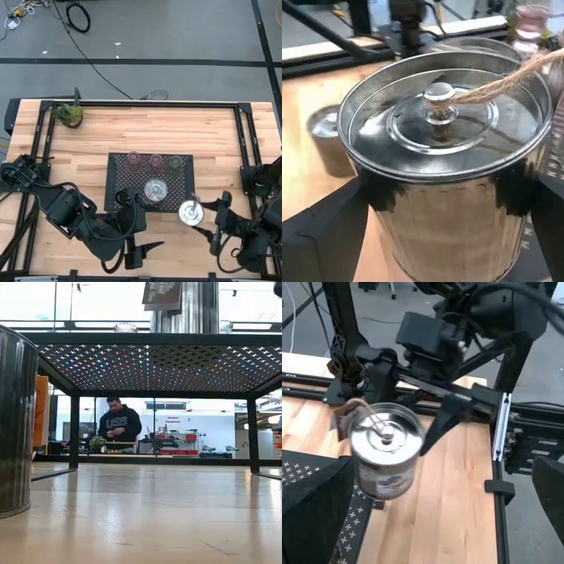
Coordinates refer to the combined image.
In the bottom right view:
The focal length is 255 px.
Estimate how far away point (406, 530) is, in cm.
45.3
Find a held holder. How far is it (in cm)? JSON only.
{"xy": [386, 451], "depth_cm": 24.4}
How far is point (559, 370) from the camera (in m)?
2.28
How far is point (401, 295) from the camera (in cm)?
318.3
